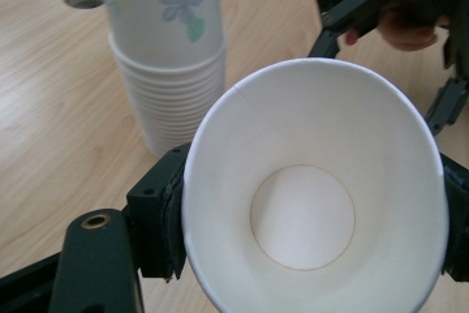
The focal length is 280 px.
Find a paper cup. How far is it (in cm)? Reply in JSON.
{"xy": [315, 208], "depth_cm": 12.2}
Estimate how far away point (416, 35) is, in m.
0.20
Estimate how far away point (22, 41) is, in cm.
30.3
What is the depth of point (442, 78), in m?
0.38
